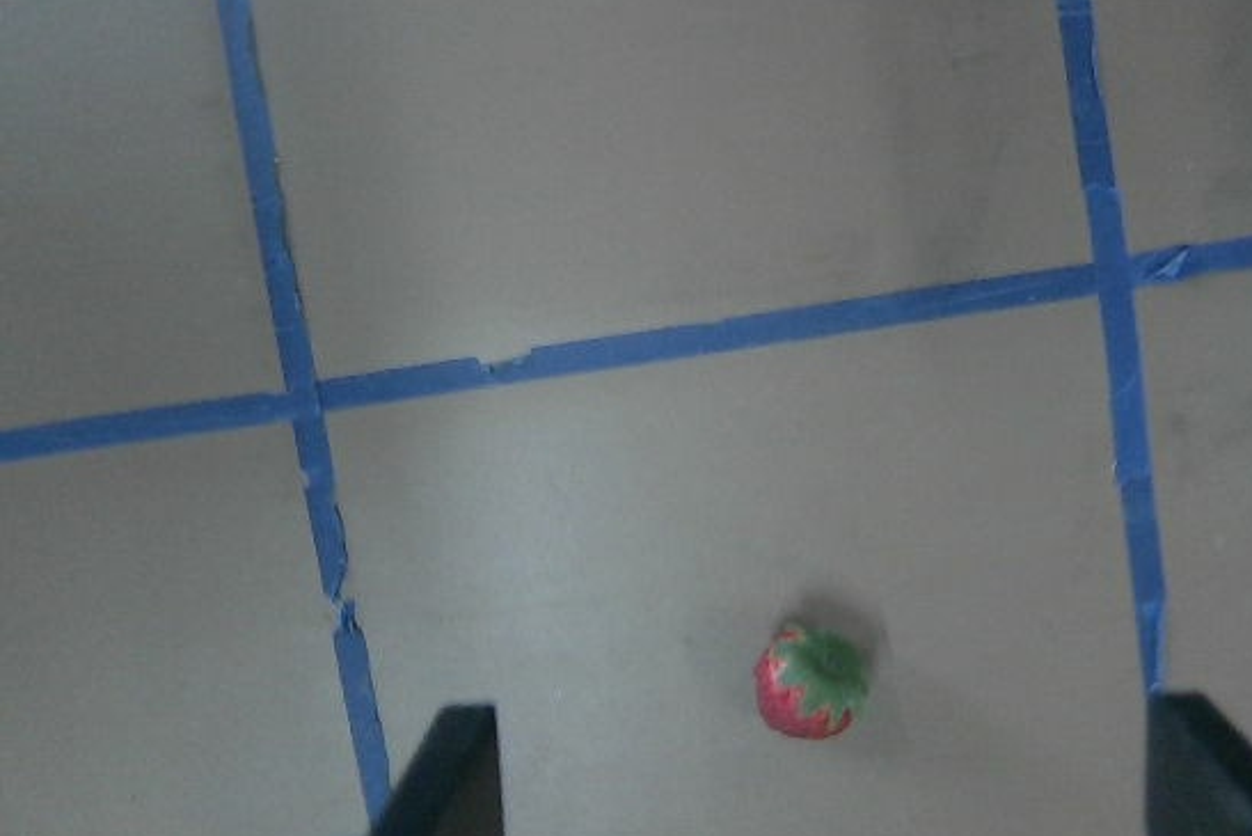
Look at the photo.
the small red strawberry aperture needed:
3.2cm
